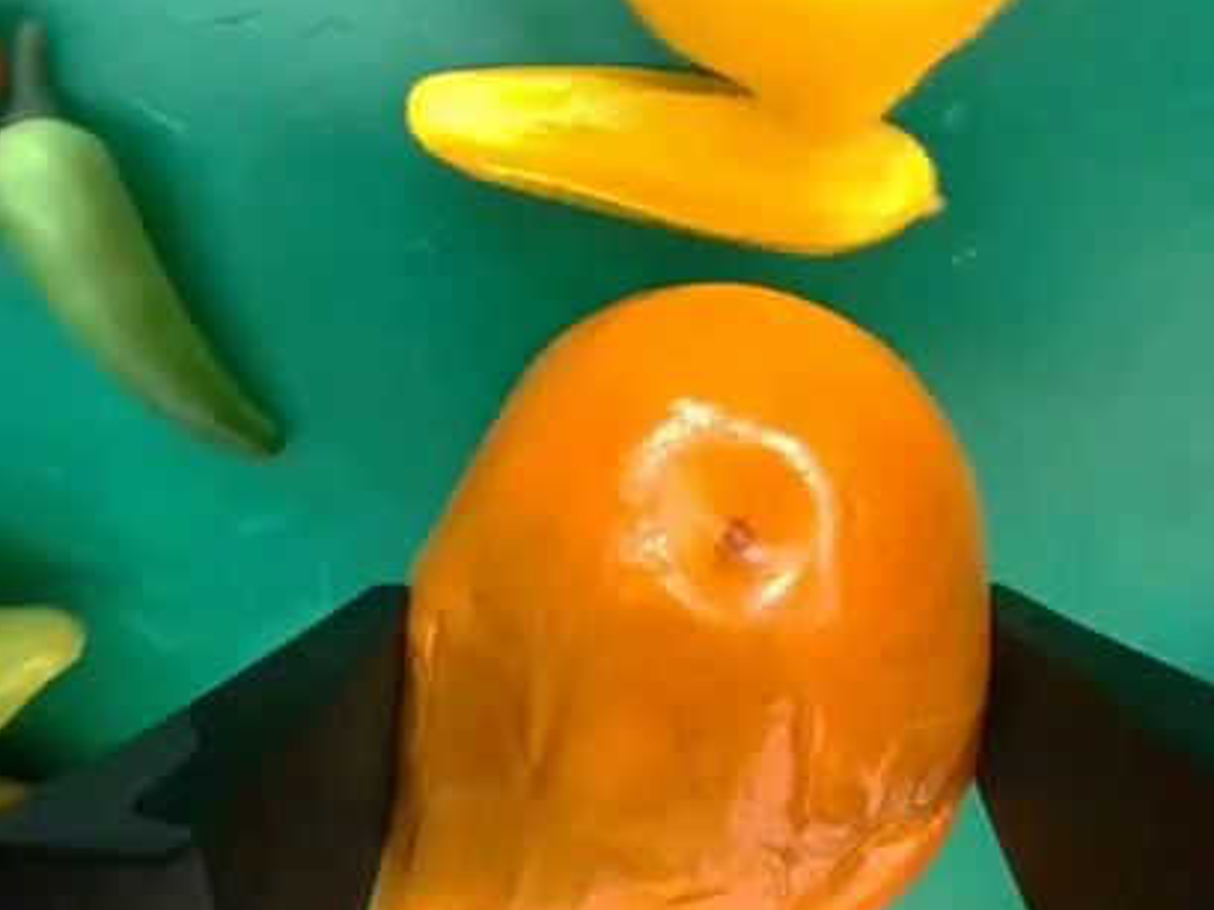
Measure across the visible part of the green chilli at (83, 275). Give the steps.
True size ≈ 1.5 cm
Endpoints: (49, 296), (146, 239)
Size in the image = √((146 − 49)² + (296 − 239)²) = 113 px
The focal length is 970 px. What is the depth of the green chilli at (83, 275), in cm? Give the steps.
Distance from the camera = focal length × true size / size in the image = 970 × 1.5 / 113 = 12.9 cm
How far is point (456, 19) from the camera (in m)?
0.12
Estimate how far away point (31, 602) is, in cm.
17.5
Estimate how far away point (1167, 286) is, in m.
0.13
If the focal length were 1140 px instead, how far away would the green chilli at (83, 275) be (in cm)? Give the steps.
Distance from the camera = focal length × true size / size in the image = 1140 × 1.5 / 113 = 15.1 cm
